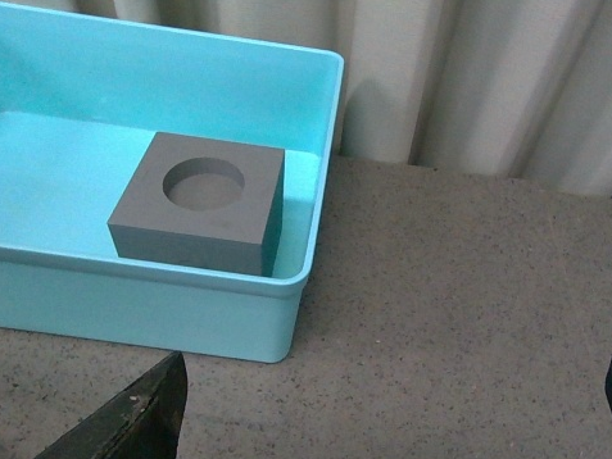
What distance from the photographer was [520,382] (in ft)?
1.09

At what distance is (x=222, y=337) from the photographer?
30.5cm

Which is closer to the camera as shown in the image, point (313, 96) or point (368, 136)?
point (313, 96)

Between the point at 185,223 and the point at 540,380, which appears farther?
the point at 540,380

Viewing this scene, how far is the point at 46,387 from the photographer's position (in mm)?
313

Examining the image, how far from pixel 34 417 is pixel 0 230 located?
0.528 feet

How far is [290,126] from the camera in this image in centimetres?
46.7

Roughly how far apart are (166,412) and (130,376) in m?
0.25

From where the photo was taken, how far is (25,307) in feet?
1.01

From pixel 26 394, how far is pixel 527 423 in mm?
309

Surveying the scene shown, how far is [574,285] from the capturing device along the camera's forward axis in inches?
15.58

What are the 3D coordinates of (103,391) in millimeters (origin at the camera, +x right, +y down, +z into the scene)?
(-122, 98, 313)

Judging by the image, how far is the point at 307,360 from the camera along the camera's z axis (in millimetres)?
335

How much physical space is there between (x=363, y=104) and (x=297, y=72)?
70 millimetres

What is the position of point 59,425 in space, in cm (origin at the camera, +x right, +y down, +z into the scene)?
(-14.1, 11.3, 29.8)

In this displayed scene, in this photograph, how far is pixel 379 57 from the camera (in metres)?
0.43

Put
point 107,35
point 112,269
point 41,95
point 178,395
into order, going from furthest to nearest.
1. point 41,95
2. point 107,35
3. point 112,269
4. point 178,395

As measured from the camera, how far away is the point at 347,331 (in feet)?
1.16

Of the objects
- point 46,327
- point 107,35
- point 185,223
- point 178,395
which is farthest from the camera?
point 107,35

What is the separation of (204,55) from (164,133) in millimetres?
106

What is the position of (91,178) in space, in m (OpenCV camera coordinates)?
(-0.178, -0.042, 0.441)

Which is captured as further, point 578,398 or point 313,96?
point 313,96

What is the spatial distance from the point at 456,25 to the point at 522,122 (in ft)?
0.35
